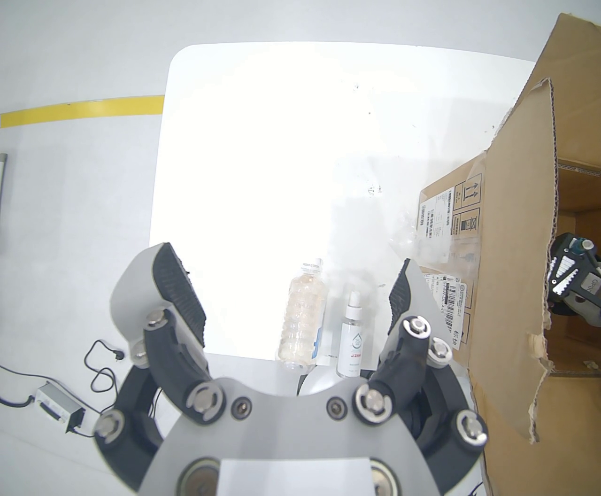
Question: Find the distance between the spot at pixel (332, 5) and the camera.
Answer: ~102.6 centimeters

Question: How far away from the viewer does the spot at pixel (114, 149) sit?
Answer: ~107.9 centimeters

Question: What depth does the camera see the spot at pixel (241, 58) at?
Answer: ~41.3 centimeters

